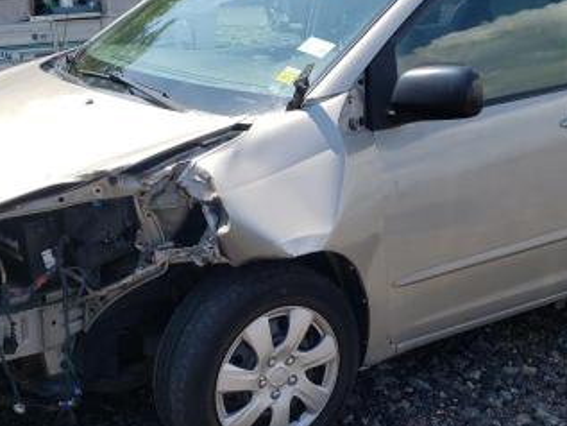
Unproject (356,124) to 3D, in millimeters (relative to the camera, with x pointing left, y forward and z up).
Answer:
(-254, 3568, 306)

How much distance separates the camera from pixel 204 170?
3267 millimetres

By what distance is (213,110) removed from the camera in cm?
362

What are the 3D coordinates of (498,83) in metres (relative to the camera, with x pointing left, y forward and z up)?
(-0.83, 3.95, 0.50)

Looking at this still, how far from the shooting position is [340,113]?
3542 mm

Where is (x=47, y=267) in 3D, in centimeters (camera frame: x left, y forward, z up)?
(75, 334, -17)

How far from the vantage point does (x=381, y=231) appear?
11.8 feet

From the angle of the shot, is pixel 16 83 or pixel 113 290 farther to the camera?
pixel 16 83

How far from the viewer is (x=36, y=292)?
3.35 metres

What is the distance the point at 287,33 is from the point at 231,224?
1.00 metres

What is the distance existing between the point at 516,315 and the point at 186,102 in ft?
6.27

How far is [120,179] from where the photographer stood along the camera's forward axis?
322cm

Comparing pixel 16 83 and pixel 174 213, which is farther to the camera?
pixel 16 83

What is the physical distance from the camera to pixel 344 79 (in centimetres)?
358

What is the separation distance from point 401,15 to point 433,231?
0.79m

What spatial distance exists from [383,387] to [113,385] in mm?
1145

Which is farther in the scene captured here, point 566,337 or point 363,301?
point 566,337

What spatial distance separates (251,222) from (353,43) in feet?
2.68

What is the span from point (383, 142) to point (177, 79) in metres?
0.85

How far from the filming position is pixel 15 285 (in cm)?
342

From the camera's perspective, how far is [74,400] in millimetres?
3379
